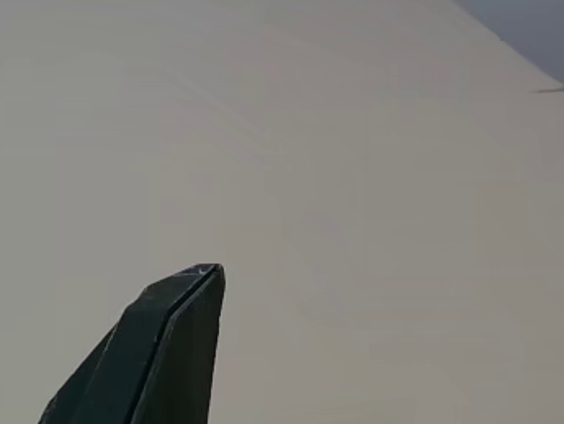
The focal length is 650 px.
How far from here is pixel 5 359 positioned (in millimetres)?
243

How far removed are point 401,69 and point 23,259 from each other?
313 mm

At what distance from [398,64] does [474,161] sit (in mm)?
164

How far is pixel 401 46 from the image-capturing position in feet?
1.770

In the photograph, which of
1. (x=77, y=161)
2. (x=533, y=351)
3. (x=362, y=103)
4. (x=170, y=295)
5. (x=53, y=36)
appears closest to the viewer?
(x=170, y=295)

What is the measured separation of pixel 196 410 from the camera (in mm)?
107

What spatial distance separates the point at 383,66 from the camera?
501mm

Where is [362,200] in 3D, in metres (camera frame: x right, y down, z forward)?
(0.042, -0.006, 0.332)

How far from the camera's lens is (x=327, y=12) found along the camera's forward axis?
62.2 cm

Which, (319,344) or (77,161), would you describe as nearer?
(319,344)

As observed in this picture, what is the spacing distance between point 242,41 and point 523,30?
2.435ft

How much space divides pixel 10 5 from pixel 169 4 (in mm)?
141

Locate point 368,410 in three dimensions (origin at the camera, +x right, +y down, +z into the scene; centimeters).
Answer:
(2.9, 6.7, 21.5)

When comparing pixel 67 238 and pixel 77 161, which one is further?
pixel 77 161

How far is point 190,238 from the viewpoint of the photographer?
0.305m

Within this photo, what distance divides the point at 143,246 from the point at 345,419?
0.133 meters

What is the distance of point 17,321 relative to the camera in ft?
0.855

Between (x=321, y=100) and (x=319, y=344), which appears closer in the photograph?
(x=319, y=344)

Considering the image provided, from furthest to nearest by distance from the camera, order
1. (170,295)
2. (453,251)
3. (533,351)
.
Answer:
1. (453,251)
2. (533,351)
3. (170,295)

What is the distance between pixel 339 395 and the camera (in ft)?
0.727

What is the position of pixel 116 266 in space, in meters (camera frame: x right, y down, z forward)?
(-0.071, 0.024, 0.289)

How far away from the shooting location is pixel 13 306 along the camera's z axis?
269 mm

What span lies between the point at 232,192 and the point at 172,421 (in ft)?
0.817
